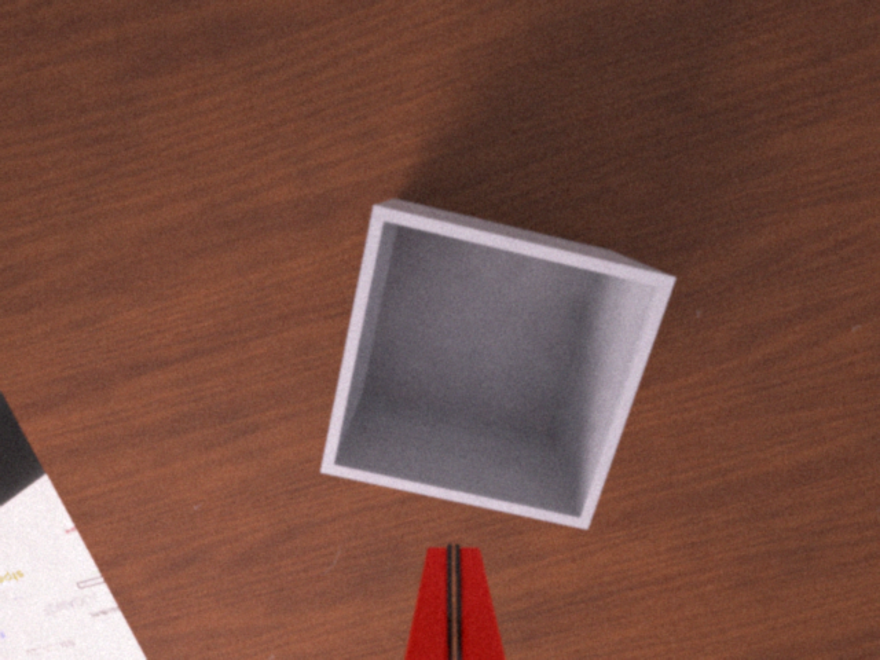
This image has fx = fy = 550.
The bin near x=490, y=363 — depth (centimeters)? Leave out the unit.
26.0
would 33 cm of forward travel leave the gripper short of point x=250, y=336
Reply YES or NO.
NO
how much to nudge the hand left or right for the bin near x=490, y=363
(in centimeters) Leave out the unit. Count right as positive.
+1.8
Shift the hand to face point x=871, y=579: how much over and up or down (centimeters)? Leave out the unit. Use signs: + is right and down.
(+22.3, +11.7)
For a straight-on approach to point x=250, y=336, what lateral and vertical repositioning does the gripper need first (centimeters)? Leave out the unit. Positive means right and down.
(-9.5, -1.6)
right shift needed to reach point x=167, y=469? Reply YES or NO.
NO
